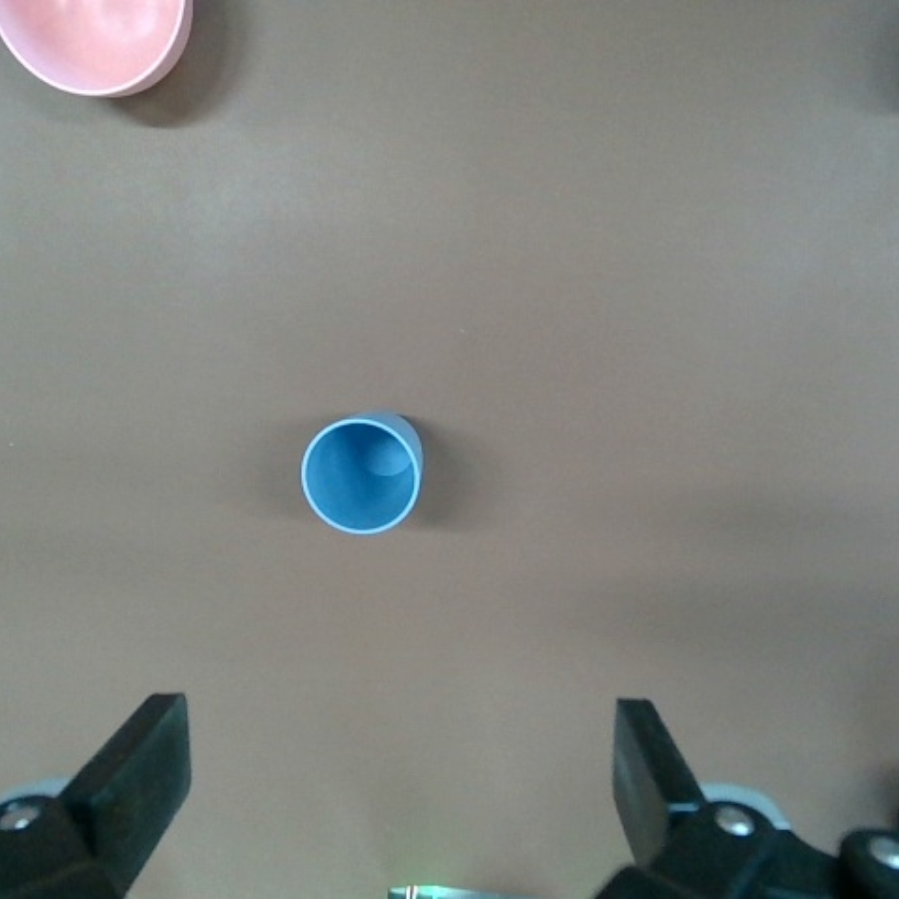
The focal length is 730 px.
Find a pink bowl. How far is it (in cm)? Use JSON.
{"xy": [90, 40], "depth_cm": 51.6}
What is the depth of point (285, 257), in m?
0.56
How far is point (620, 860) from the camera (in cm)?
65.4
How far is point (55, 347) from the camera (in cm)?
58.2
